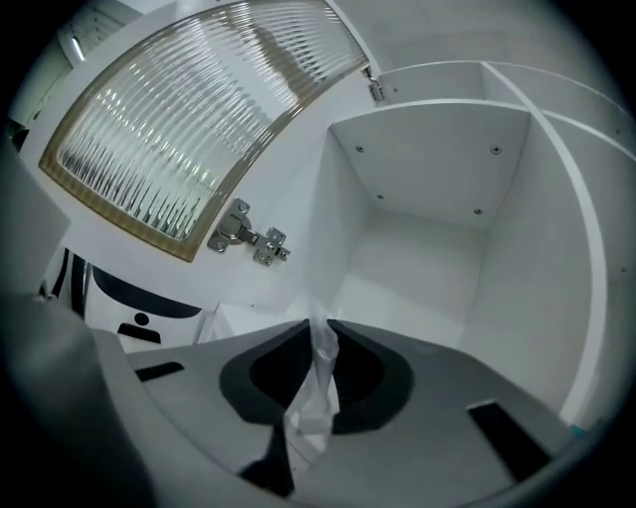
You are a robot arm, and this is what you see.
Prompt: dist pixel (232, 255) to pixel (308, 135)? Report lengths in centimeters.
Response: roughly 19 centimeters

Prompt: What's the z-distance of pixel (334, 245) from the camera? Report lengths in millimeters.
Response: roughly 289 millimeters

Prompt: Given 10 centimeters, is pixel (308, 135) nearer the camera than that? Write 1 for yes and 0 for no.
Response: 0

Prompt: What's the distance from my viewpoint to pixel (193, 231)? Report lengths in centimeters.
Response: roughly 12 centimeters

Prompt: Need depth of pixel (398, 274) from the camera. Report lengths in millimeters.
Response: roughly 281 millimeters

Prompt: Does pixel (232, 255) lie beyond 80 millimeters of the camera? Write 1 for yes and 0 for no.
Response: 1

